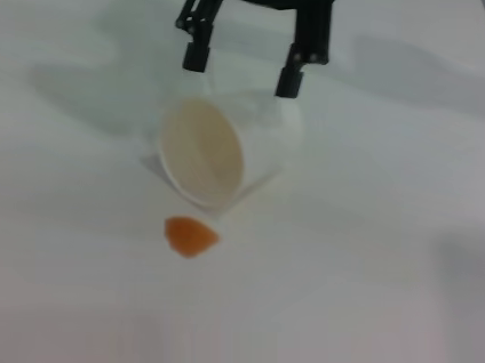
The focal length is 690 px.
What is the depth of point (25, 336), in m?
0.34
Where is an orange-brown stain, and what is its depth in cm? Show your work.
Position in the image: (190, 235)
Opposite edges: (165, 221), (208, 249)
Size in the image = sqrt((208 - 165)**2 + (249 - 221)**2) = 51 px
True size ~ 3.2 cm
Depth = focal length * true size / size in the image = 690 * 3.2 / 51 = 43.3 cm
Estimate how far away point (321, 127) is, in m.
0.55
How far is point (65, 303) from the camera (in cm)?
36.5
